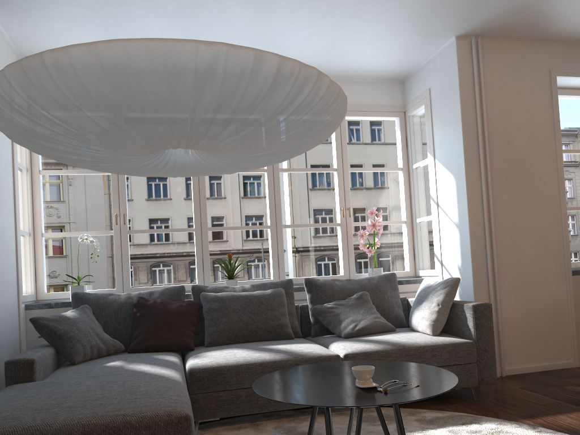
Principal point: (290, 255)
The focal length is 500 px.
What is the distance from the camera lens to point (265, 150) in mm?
2108

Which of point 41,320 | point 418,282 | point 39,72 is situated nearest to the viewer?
point 39,72

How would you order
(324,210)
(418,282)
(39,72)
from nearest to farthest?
(39,72)
(418,282)
(324,210)

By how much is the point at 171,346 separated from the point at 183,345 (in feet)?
0.28

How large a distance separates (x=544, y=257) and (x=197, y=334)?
9.60 ft

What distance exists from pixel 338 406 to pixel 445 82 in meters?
3.47

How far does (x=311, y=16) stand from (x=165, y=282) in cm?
5729

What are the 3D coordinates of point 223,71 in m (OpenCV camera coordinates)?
(-0.21, -0.57, 1.55)

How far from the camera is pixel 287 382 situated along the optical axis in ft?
6.92

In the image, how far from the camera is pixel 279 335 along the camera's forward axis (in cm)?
370

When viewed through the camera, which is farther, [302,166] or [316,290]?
[302,166]

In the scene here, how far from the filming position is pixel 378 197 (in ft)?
177

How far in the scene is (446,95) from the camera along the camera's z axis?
14.1 feet

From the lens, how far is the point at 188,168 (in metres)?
2.36

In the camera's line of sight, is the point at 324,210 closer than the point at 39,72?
No

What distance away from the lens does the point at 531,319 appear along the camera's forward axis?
4151 millimetres

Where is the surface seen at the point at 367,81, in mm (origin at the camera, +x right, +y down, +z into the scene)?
(769, -1716, 4943)

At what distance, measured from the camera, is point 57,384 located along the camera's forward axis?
251 cm

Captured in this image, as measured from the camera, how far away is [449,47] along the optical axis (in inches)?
166

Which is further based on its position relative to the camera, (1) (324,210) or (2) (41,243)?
(1) (324,210)

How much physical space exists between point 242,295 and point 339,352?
36.9 inches

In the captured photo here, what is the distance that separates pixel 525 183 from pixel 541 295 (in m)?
0.94

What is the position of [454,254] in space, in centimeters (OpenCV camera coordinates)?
(141, -1, 428)
